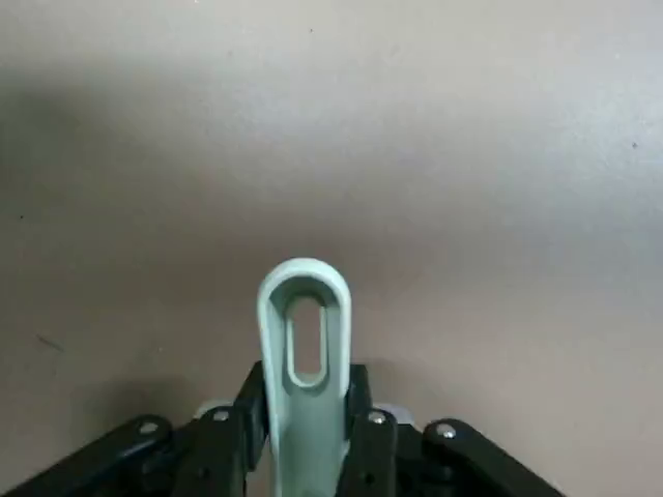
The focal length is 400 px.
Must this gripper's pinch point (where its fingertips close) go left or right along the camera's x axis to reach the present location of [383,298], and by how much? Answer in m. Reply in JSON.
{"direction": "right", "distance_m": 0.039}

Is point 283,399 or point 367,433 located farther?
point 283,399

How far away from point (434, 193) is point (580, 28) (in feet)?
0.516

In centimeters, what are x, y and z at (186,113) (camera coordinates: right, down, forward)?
(-9.8, -9.4, 26.7)

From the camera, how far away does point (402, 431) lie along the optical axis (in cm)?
11.2

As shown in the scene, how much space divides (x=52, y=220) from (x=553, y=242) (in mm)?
321

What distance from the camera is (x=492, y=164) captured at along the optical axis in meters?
0.261

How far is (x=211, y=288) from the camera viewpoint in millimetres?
250

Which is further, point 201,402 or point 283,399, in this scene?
point 201,402

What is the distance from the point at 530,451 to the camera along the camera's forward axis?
23.5cm

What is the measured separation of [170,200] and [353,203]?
118 millimetres

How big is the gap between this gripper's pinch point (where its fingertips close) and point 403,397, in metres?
0.104

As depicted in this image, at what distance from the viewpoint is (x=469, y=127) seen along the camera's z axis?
264 mm

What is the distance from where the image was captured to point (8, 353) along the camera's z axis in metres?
0.245

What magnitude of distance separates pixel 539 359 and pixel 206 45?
299 mm

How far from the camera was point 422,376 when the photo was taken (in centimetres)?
24.2

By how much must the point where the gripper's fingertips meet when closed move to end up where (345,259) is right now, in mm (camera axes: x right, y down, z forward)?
(16, -47, 96)

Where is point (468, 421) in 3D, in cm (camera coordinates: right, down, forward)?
(8.1, 10.0, 23.8)

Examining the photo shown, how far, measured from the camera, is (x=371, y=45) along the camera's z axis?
0.273 m

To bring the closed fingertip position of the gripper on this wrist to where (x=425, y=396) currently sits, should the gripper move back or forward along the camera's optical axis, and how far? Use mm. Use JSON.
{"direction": "forward", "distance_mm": 84}

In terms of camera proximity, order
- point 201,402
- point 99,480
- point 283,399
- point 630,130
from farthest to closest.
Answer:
point 630,130 > point 201,402 > point 283,399 > point 99,480

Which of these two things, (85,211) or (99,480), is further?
(85,211)

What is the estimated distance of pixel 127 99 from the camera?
0.268 metres

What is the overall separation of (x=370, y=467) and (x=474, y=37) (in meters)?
0.286

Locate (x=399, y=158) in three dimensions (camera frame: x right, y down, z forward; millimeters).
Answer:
(43, -62, 261)

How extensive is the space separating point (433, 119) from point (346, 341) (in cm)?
18.8

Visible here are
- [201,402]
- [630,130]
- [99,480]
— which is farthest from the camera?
[630,130]
